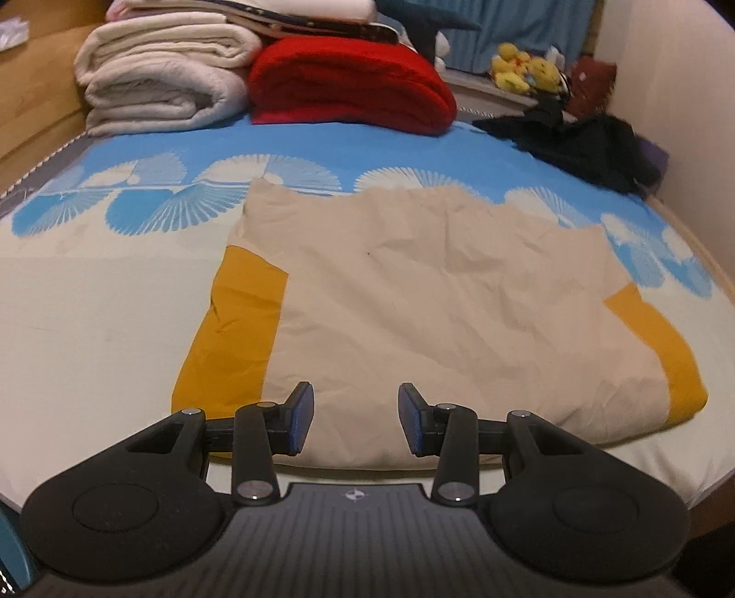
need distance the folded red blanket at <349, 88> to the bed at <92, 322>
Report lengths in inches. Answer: My estimate is 30.9 inches.
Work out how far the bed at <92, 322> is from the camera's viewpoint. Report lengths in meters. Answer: Depth: 0.303 meters.
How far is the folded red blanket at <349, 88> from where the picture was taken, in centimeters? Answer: It's roughly 75.2 centimeters from the lens.
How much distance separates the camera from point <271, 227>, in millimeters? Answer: Depth: 368 millimeters.
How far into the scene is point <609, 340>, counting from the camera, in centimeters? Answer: It's roughly 28.6 centimeters from the lens.
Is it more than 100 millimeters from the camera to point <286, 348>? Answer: yes
